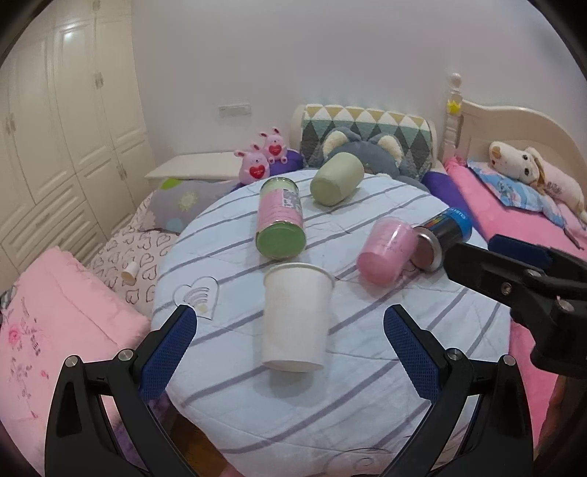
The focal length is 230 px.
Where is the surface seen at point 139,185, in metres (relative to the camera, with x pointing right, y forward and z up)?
(-1.310, 1.635, 0.494)

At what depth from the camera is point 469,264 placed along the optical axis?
7.6 cm

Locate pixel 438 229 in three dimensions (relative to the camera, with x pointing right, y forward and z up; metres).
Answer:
(0.193, 0.245, 0.015)

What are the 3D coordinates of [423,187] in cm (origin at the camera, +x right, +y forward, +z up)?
(55.0, 78.8, 21.9)

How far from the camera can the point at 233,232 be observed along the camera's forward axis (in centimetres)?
36.1

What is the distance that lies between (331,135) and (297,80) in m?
0.462

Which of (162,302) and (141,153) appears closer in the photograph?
(162,302)

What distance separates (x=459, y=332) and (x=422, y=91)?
1.222m

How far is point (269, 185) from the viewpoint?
0.353 meters

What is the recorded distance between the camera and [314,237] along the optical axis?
34.2 cm

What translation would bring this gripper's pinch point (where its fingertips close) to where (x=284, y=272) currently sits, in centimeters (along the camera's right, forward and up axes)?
(-0.3, 7.2, 0.7)

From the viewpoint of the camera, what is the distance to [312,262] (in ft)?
0.988

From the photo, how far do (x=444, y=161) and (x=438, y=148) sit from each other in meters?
0.093

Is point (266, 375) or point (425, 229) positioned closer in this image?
point (266, 375)

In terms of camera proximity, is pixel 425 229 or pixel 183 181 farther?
pixel 183 181

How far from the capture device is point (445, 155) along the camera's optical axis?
0.960m

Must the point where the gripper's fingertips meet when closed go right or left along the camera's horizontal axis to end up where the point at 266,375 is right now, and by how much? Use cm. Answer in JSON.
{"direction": "left", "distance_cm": 2.1}

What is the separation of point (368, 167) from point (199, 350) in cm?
90.6

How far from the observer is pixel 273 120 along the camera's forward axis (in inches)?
49.64

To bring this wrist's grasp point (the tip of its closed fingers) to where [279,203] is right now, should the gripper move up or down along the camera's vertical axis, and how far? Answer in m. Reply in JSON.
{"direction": "up", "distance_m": 0.086}

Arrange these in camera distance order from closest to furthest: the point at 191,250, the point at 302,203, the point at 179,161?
the point at 191,250
the point at 302,203
the point at 179,161

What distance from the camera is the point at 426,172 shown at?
2.909ft

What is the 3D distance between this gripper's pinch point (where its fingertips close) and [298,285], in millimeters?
63

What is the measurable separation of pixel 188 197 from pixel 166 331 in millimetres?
1128

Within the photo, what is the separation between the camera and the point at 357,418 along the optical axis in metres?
0.146

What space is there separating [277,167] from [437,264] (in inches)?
31.10

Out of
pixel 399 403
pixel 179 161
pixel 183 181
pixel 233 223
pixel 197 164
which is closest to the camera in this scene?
pixel 399 403
